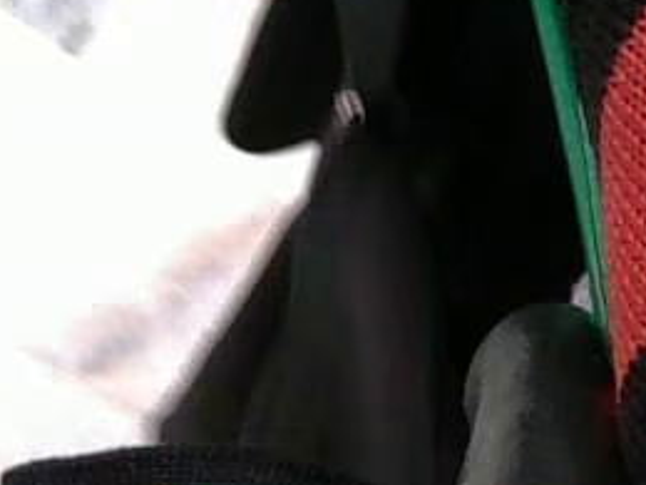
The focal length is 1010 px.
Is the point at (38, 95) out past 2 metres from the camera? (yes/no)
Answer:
no
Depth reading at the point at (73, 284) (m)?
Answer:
0.919 metres
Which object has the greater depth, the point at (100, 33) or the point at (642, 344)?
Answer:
the point at (100, 33)
